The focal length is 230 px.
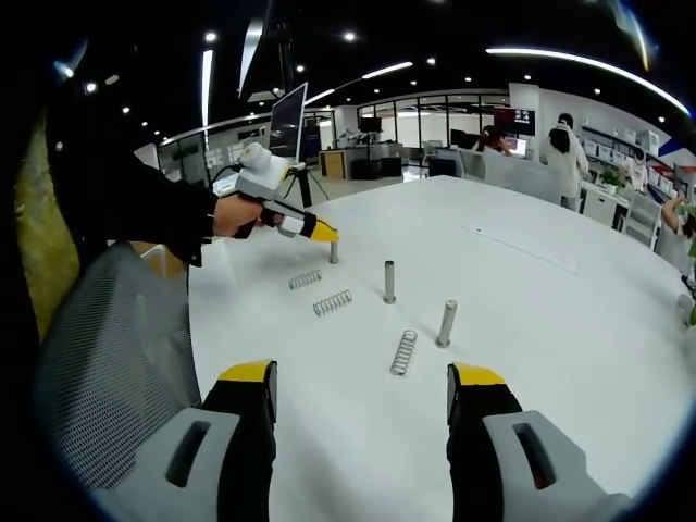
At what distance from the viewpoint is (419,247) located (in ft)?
1.404

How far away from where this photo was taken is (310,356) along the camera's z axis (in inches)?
9.21

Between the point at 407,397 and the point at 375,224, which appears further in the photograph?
the point at 375,224

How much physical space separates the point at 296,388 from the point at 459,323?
0.651ft

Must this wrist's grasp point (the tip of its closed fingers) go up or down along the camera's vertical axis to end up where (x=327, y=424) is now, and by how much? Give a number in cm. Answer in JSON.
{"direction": "down", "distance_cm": 7.6}

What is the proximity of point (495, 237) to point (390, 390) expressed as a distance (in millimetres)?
410

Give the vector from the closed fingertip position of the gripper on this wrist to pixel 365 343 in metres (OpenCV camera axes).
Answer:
(0.004, 0.024, 0.119)

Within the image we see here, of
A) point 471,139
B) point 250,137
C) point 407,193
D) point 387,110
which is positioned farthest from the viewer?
point 387,110

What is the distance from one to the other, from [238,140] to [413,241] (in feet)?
20.403

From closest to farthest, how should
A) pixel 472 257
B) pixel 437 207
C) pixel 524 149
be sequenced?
pixel 472 257
pixel 437 207
pixel 524 149

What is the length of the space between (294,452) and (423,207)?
2.106 ft

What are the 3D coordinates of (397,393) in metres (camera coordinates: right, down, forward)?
(0.036, 0.118, 0.188)

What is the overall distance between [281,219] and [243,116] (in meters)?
6.363

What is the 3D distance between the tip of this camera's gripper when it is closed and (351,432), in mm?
85

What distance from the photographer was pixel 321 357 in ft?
0.760

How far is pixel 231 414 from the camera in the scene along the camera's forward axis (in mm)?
57

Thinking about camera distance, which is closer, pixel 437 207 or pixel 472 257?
pixel 472 257

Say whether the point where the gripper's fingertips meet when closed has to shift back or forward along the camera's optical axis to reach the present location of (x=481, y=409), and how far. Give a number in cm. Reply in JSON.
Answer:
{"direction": "back", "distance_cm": 6.2}

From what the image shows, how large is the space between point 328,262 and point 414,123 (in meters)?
6.263

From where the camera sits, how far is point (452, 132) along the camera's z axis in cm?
419.7

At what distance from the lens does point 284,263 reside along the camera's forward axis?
0.415m

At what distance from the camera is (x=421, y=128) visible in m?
5.120

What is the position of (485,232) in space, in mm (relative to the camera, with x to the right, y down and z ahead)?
(292, -77, 468)

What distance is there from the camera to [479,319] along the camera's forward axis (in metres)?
0.255

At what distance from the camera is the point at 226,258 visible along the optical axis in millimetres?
460

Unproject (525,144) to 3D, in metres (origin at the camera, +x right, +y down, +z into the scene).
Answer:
(2.234, -1.624, 2.143)

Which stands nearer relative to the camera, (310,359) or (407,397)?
(407,397)
